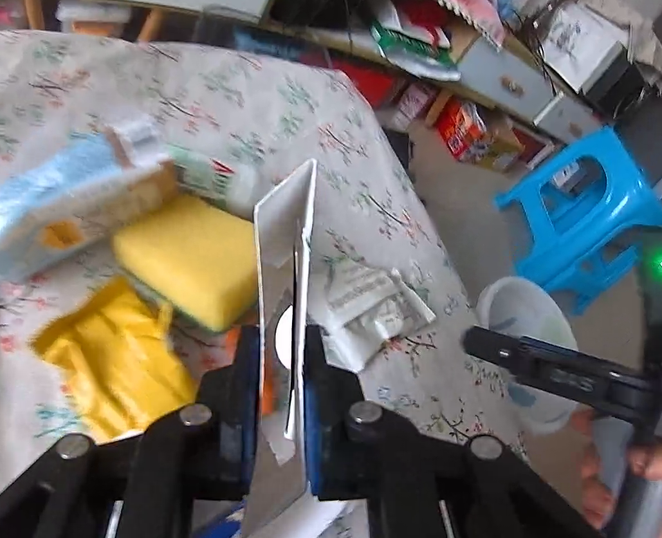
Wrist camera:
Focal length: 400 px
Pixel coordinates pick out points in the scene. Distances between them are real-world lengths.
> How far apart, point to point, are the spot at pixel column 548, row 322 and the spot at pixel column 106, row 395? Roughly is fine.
Best guess: 0.49 metres.
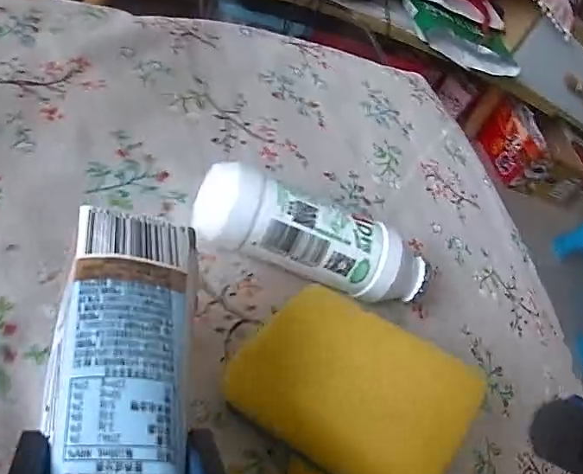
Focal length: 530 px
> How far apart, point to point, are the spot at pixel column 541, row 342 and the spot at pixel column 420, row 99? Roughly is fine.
Best guess: 0.21 metres.
